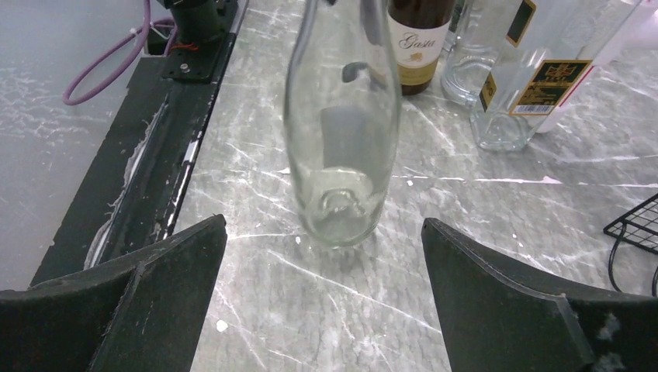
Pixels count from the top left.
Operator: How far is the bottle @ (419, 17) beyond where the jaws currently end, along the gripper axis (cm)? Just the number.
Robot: 29.4
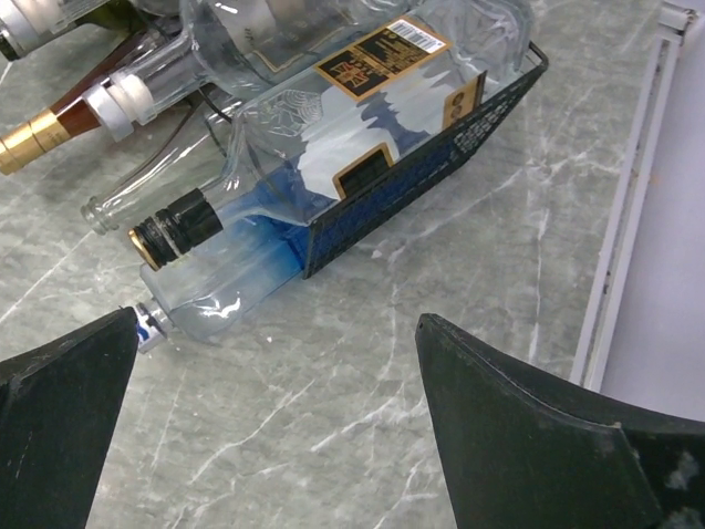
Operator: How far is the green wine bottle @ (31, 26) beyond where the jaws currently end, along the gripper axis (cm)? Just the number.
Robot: 22.3
